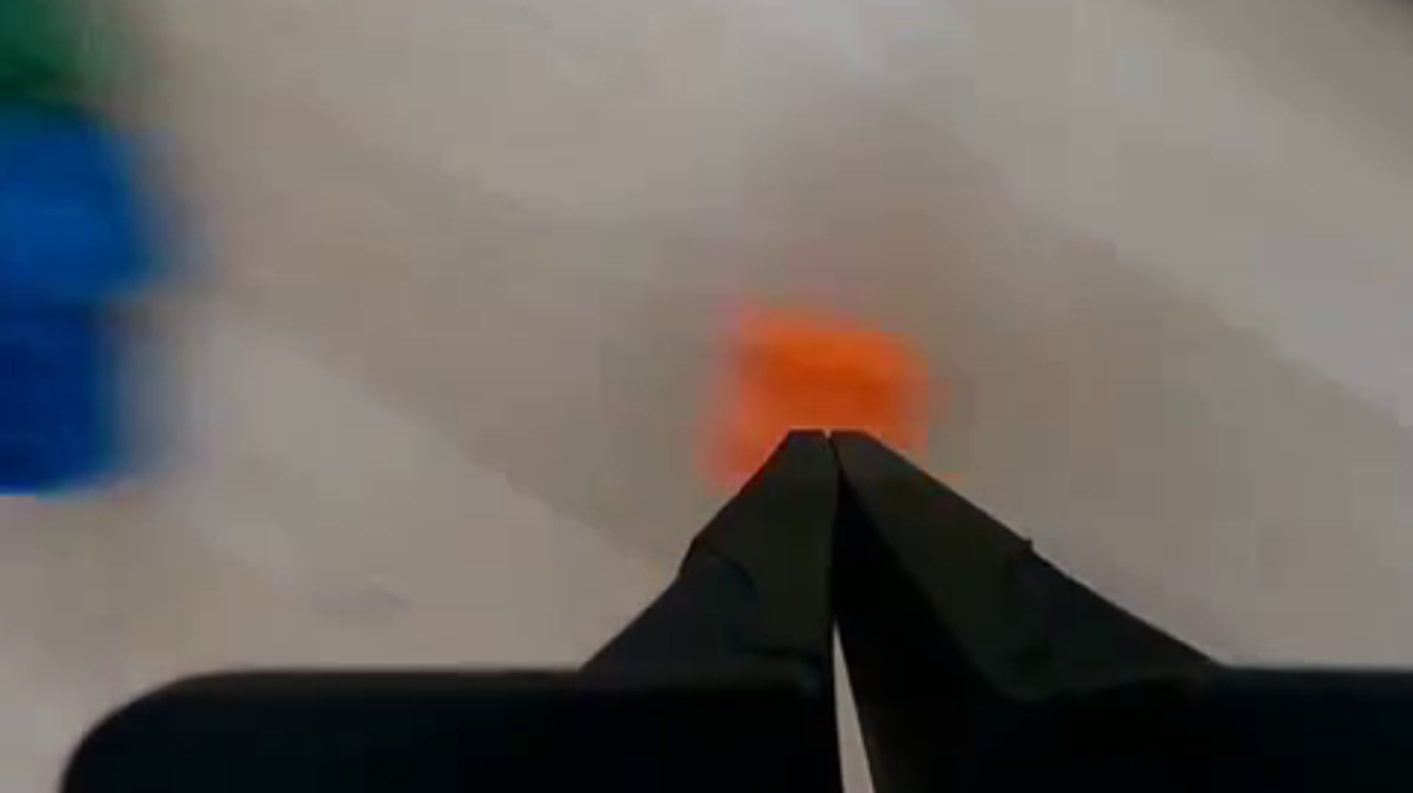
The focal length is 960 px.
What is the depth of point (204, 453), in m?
0.189
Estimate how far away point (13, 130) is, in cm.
17.0
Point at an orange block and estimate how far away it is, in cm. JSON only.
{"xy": [821, 371], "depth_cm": 17.6}
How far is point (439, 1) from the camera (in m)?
0.174
